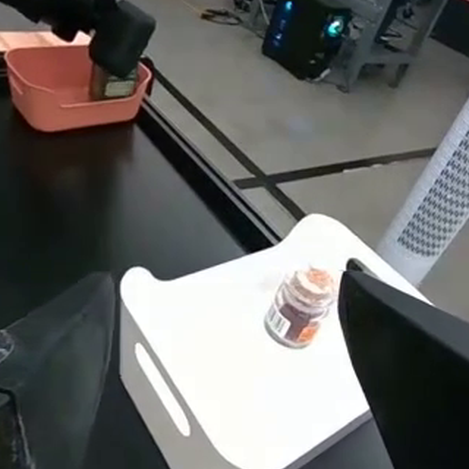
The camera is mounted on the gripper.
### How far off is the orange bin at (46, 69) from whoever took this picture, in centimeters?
Somewhere near 58.0 cm.

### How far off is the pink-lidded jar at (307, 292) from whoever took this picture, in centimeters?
Somewhere near 34.3 cm.

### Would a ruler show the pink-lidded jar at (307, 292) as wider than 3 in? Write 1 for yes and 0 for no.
0

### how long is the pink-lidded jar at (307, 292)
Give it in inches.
Probably 2.6 in.

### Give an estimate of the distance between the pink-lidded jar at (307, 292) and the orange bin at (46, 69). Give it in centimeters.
Looks like 42.3 cm.

